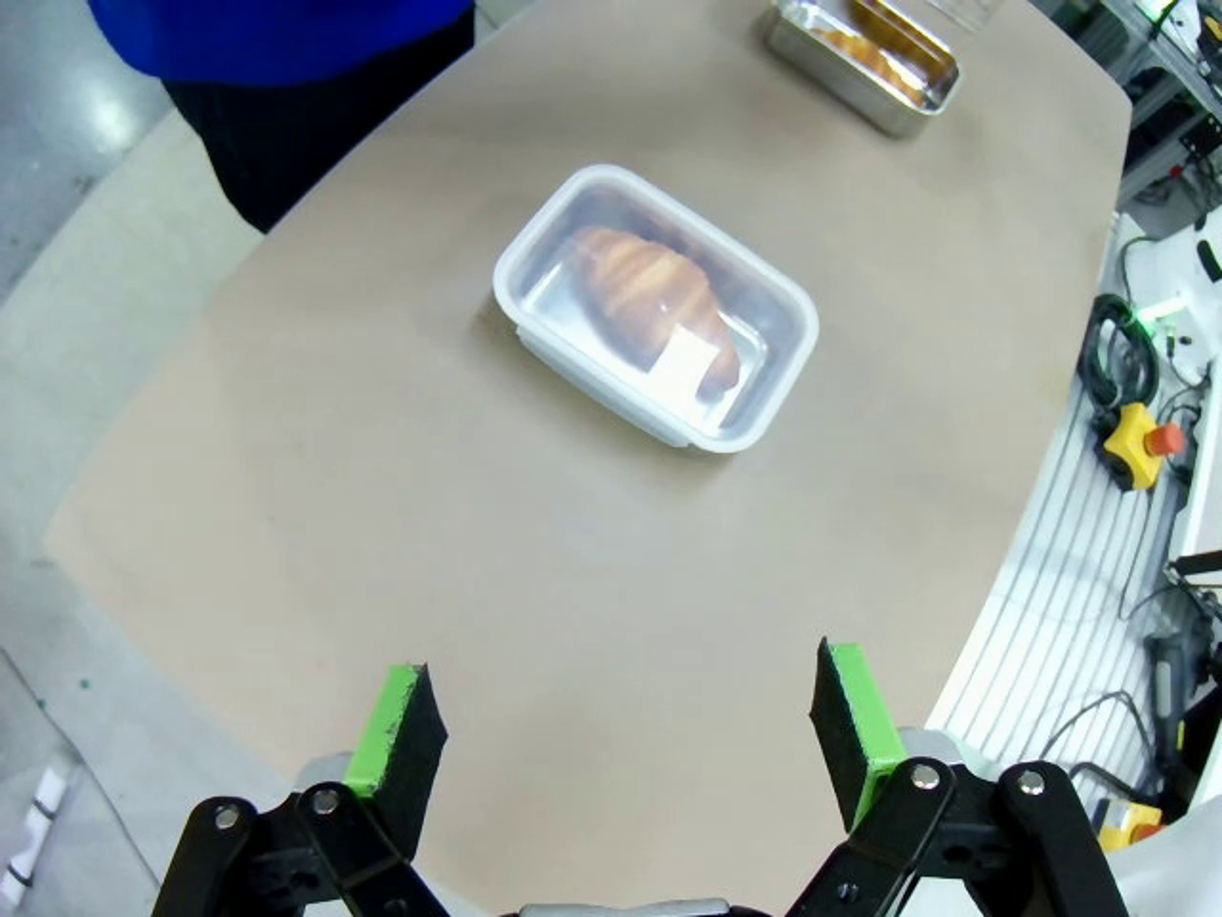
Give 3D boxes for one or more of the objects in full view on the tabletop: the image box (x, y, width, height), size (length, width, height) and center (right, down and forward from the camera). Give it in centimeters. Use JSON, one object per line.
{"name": "clear plastic food container", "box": [495, 166, 324, 287], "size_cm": [19.5, 13.8, 5.7], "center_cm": [2.7, -9.1, 45.0]}

